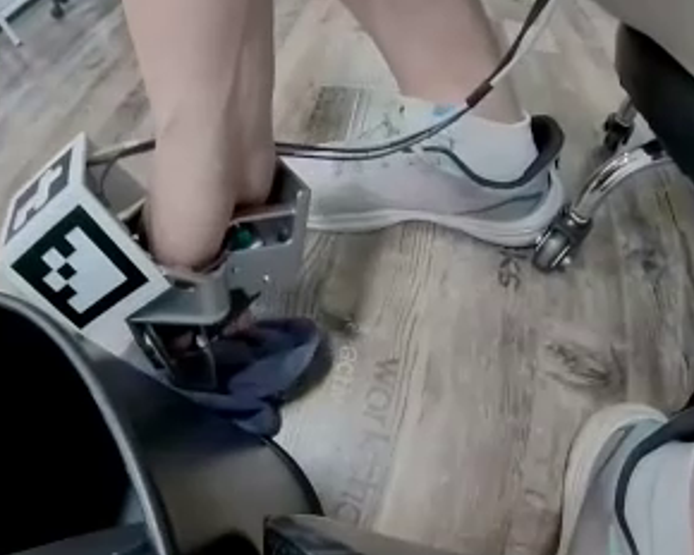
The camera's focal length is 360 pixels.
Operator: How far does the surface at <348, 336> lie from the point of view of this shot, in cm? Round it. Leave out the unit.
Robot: 34
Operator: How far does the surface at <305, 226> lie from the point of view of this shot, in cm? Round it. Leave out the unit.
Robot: 22
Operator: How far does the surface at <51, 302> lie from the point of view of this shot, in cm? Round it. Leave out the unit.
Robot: 14
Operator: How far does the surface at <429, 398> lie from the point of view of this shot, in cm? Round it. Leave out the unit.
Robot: 30
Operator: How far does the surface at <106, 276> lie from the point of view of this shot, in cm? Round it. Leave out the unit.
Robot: 15
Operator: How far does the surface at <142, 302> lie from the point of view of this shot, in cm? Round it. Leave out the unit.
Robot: 16
